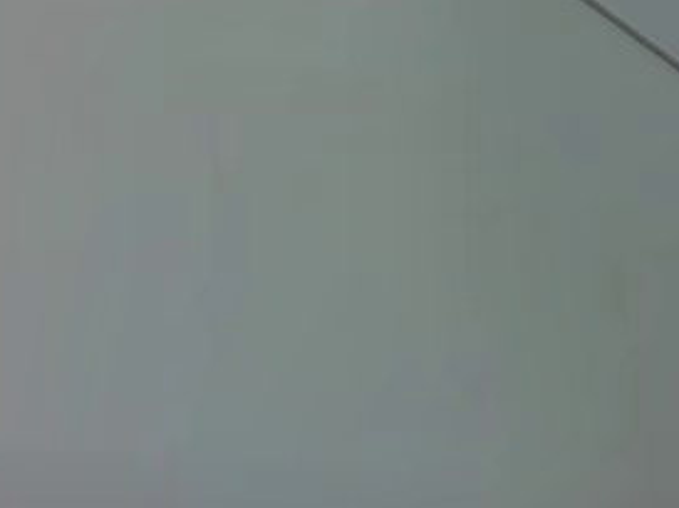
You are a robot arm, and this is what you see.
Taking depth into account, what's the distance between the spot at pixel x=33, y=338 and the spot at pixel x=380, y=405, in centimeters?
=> Approximately 14.1 cm.
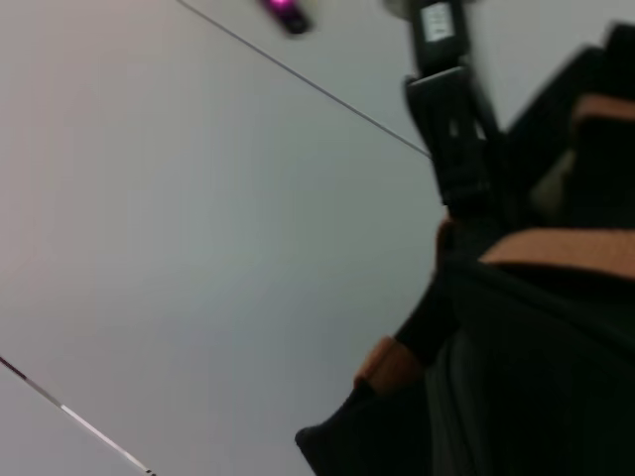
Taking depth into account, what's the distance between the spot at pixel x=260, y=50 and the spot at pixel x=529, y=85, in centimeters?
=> Approximately 30.2 cm.
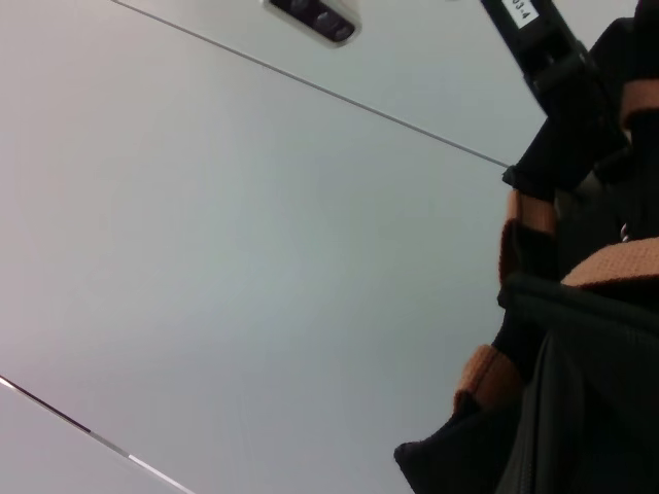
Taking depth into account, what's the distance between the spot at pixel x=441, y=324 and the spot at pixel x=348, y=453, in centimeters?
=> Approximately 13.6 cm.
